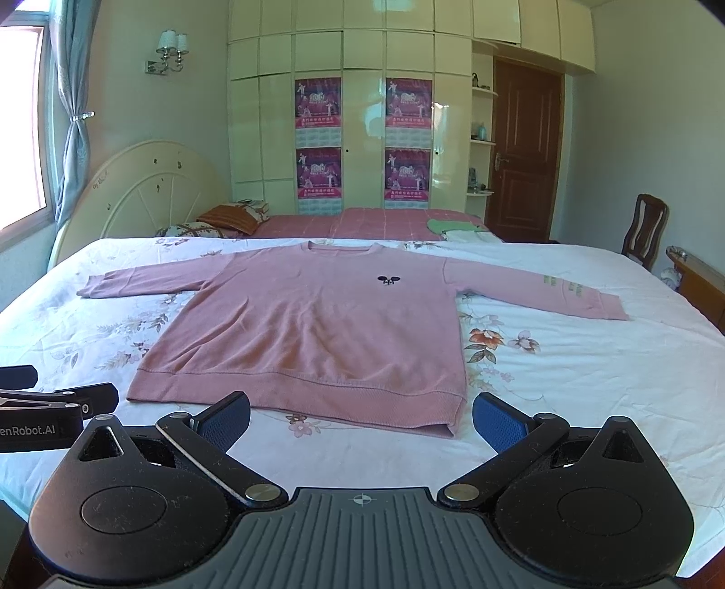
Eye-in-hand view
The depth of the spot at (531, 118) is 260 centimetres.
From the spot at (149, 128) to the spot at (632, 266) it is 227 centimetres.
From the camera's viewpoint, the closer of the spot at (444, 342) and the spot at (238, 235) is the spot at (444, 342).
The additional distance from the camera to the spot at (323, 70), beyond the spot at (149, 128), is 73 centimetres.
From the spot at (351, 417) to the spot at (323, 70) it is 268 centimetres.
The distance between the lens and the spot at (351, 417) is 36 centimetres.
From the lens, the spot at (632, 266) is about 76 centimetres away.
Measured point to point, the spot at (238, 235) and the spot at (444, 342) are 173 centimetres apart.
